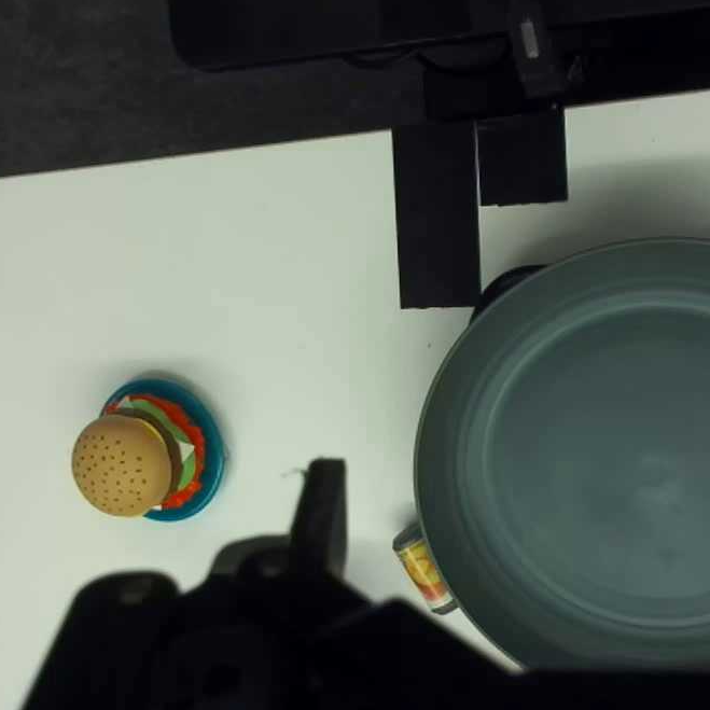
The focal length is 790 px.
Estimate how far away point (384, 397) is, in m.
0.501
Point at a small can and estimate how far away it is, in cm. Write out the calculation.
Position in the image: (423, 572)
Endpoints: (403, 529), (444, 615)
Size in the image = sqrt((444 - 403)**2 + (615 - 529)**2) = 95 px
Actual size ~ 5.8 cm
Distance = focal length * actual size / size in the image = 790 * 5.8 / 95 = 48.2 cm
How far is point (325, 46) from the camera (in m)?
0.450
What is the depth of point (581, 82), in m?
0.447
